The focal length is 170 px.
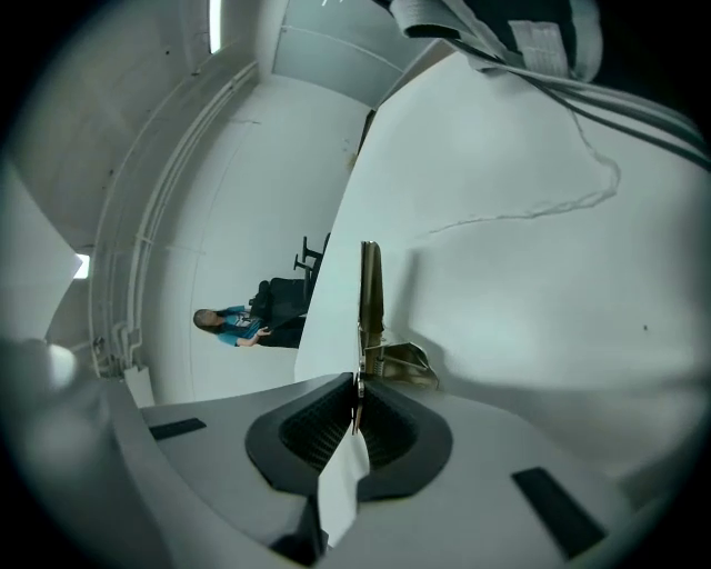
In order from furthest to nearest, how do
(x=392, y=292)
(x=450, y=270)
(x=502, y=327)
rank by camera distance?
(x=392, y=292), (x=450, y=270), (x=502, y=327)

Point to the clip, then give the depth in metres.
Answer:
(370, 299), 0.103 metres

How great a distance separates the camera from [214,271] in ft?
6.093

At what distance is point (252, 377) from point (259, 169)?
3.090m

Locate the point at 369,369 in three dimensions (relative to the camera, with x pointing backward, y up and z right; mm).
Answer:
(-100, -51, 9)

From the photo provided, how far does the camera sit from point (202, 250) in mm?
1771

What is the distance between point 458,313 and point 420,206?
0.115m

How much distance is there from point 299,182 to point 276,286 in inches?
65.27

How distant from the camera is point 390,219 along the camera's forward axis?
198mm

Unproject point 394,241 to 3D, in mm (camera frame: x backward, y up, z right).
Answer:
(-185, 54, 45)

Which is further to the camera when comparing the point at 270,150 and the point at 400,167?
the point at 270,150

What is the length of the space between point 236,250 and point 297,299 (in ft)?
3.750

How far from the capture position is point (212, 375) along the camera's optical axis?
1767 mm

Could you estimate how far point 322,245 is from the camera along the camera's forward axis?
2526 mm

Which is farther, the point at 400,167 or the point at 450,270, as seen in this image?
the point at 400,167

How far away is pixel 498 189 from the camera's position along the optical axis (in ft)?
0.286

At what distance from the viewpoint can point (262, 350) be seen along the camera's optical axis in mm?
2105

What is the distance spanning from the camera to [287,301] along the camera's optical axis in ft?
6.575
